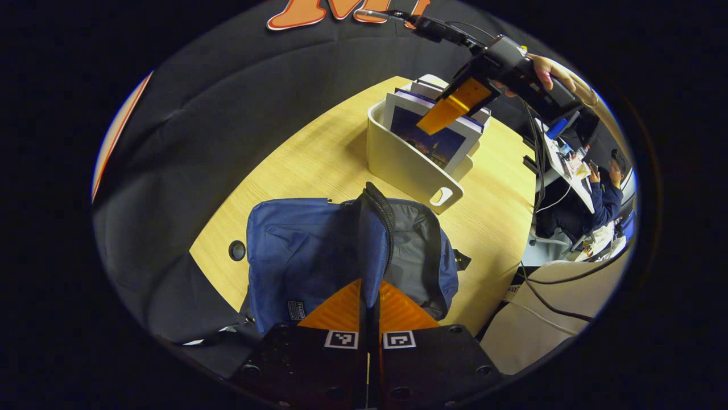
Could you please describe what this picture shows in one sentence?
A wide-angle wrist-camera view shows an open blue bag and a pale bin of books or folders on a wooden table, with orange-fingered grippers at the bottom and upper right and people working in the background.
How far back from the lens is the spot at pixel (310, 111)?
0.459m
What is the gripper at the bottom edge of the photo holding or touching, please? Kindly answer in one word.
Bag
I need to know if the spot at pixel (379, 172) is closer than 1m to the camera. (Y/N)
Y
Taking 0.8m as the threshold, is the spot at pixel (308, 88) beyond it from the camera? (Y/N)
N
Is the blue fabric schoolbag near (295, 250) less than 0.2m away from where the picture was taken? (Y/N)
N
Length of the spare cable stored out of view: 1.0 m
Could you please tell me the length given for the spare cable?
The spare cable is listed as 1.0 m long.
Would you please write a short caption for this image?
A robotic gripper works at a wooden table set against a black curtain.
